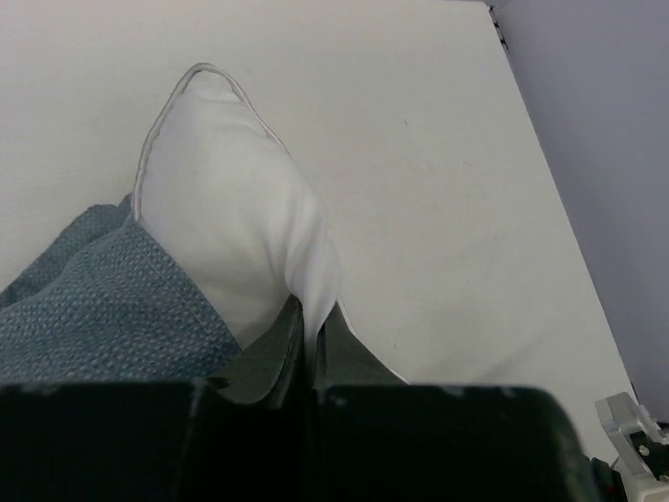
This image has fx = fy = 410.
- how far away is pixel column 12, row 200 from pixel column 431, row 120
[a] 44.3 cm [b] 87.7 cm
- a
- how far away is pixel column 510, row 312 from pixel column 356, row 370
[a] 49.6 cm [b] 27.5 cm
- a
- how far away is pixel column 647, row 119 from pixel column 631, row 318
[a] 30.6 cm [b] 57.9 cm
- a
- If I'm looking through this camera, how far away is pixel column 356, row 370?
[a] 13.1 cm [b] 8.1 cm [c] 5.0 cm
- b
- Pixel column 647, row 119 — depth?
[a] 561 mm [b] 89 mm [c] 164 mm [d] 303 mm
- a
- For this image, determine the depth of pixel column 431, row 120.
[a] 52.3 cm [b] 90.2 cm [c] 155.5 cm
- a
